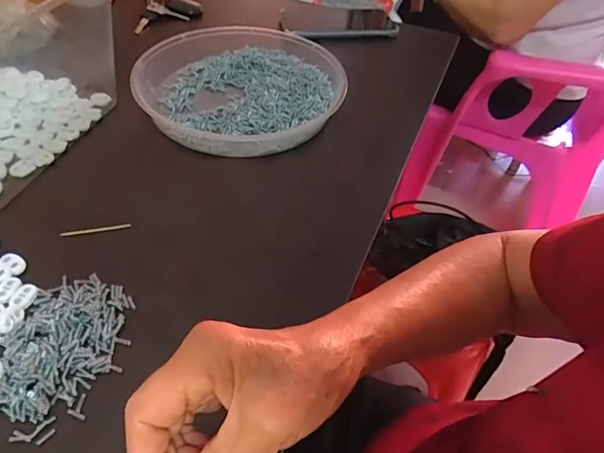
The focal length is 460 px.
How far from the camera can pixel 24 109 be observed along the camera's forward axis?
48.8 cm

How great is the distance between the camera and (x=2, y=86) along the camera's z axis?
507mm

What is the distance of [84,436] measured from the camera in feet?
0.92

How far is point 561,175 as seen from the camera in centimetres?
121.1

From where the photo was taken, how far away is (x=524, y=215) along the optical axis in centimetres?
161.8

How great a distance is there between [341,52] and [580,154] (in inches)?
31.63

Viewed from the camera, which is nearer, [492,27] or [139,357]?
[139,357]

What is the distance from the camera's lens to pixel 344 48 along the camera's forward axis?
26.05 inches

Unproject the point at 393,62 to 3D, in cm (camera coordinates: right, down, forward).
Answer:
(13.4, -24.4, 69.1)

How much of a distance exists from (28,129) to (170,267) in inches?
9.64

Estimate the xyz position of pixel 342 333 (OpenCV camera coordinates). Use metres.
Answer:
(0.020, 0.055, 0.237)

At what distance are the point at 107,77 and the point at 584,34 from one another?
0.95 meters

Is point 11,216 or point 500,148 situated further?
point 500,148

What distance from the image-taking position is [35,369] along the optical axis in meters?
0.29

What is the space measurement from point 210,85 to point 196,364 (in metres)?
0.43

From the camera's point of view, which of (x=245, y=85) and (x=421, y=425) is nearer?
(x=421, y=425)

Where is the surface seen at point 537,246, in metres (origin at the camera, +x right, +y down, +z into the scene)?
(0.149, 0.013, 0.301)

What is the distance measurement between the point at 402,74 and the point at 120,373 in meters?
0.58

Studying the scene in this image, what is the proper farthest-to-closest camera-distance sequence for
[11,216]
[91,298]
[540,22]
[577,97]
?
[577,97], [540,22], [11,216], [91,298]

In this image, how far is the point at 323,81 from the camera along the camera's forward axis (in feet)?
1.77

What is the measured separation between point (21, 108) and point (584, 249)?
0.54m

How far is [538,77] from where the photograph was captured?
938mm

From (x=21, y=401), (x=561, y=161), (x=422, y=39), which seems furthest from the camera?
(x=561, y=161)
